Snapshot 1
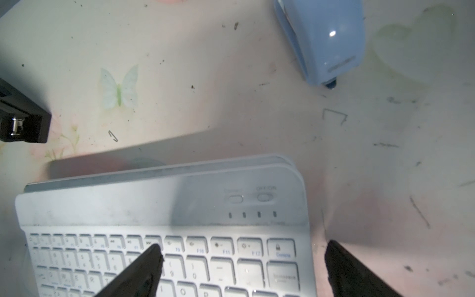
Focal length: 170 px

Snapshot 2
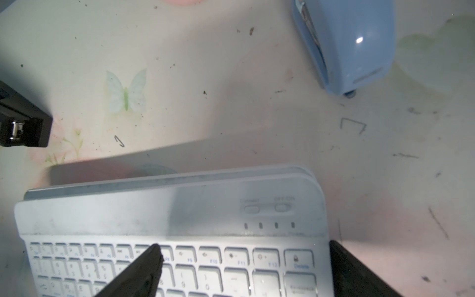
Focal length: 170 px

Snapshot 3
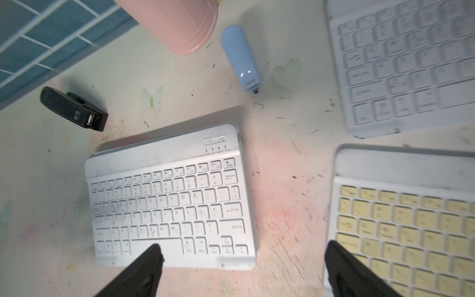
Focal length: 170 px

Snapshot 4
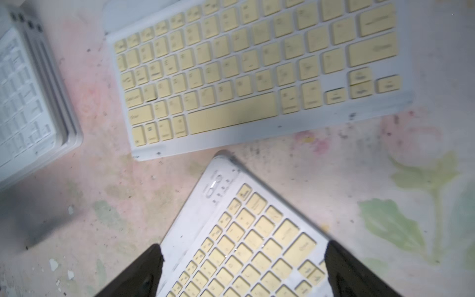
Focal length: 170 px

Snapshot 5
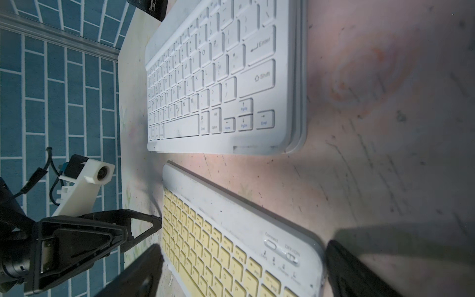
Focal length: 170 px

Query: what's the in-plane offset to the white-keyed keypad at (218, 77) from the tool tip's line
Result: left 0.7 inches and up 3.1 inches
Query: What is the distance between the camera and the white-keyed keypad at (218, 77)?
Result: 5.1 inches
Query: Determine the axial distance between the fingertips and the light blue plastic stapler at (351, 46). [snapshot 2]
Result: 0.5 inches
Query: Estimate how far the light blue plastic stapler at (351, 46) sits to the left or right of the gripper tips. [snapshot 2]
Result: right 1.7 inches
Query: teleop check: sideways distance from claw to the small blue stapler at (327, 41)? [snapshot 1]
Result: right 1.4 inches
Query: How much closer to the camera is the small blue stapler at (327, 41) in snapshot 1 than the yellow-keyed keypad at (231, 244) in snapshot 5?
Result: 3.3 inches
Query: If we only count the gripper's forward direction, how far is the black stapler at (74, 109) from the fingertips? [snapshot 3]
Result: 7.6 inches
